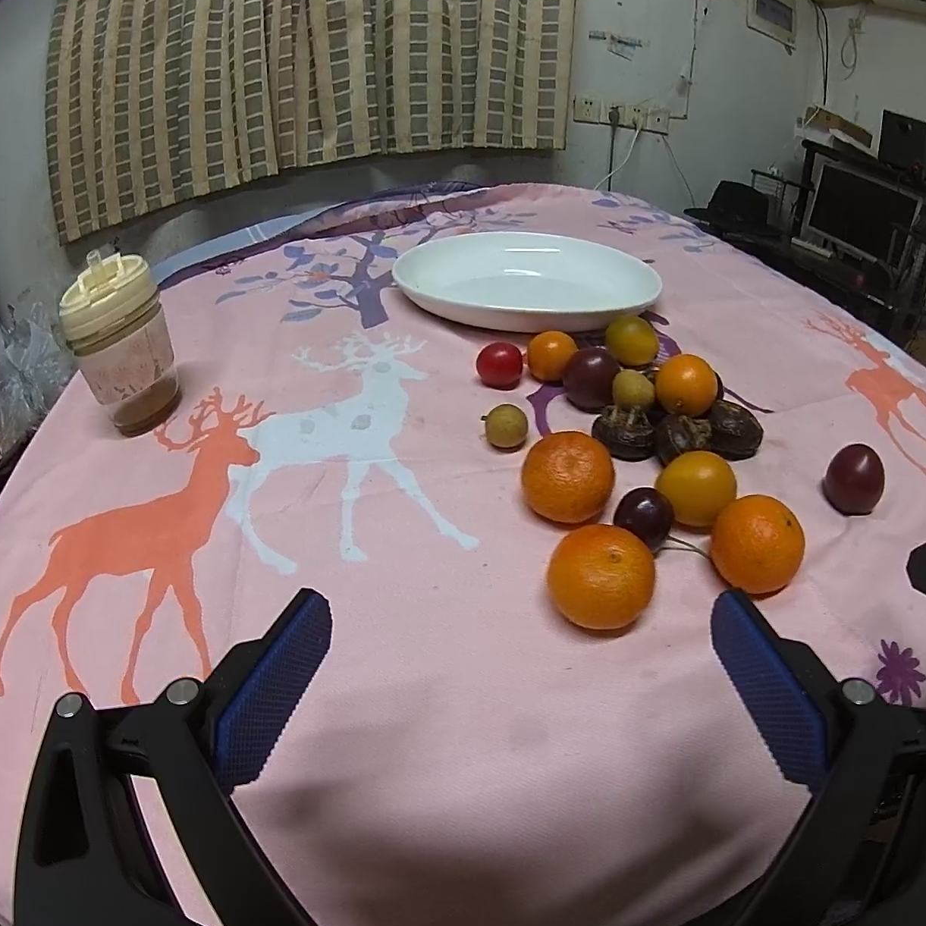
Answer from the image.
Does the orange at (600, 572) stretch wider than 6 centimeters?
no
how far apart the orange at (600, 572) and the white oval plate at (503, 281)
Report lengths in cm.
distance from the orange at (600, 572) to the white oval plate at (503, 281) is roughly 36.6 centimeters
